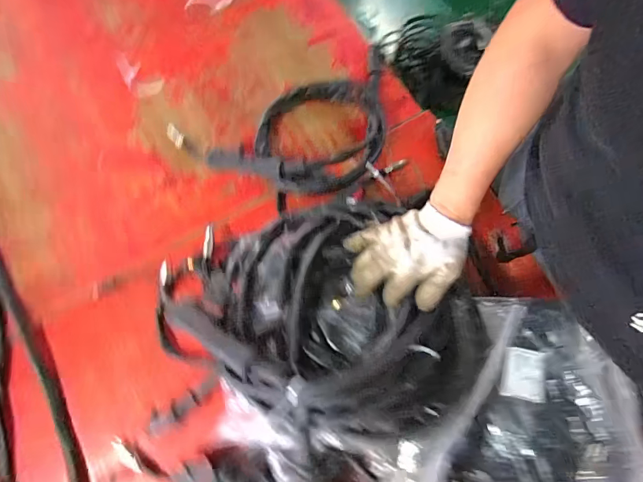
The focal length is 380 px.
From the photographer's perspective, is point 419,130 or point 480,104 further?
point 419,130

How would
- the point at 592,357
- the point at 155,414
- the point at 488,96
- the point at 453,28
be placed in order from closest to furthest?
1. the point at 488,96
2. the point at 592,357
3. the point at 155,414
4. the point at 453,28

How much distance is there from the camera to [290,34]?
0.85 m

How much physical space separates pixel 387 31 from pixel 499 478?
1796mm

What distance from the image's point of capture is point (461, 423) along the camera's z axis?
48.1cm

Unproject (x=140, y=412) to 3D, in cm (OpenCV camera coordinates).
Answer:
(-30.2, 28.8, 65.4)

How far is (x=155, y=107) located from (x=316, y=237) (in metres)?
0.48

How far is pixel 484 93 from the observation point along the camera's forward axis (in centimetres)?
44.5

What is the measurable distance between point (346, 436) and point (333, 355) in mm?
96

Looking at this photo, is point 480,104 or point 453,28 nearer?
point 480,104

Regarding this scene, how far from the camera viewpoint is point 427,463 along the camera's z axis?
18.30 inches

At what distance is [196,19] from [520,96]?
2.436 ft

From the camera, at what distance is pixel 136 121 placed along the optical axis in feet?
2.60

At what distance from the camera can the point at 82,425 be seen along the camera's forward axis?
25.32 inches

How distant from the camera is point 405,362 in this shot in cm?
48.3

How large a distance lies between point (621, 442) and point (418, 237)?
37.8 cm

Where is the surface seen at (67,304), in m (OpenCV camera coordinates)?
(-0.450, 0.113, 0.698)

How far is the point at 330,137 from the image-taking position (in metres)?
0.80

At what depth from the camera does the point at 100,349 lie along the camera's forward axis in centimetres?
69.0

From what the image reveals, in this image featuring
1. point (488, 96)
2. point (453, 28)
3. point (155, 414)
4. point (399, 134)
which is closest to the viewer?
point (488, 96)

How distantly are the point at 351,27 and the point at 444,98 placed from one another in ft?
2.68

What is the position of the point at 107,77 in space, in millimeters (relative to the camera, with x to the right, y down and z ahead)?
(-449, -346, 826)

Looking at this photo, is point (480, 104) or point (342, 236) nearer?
point (480, 104)
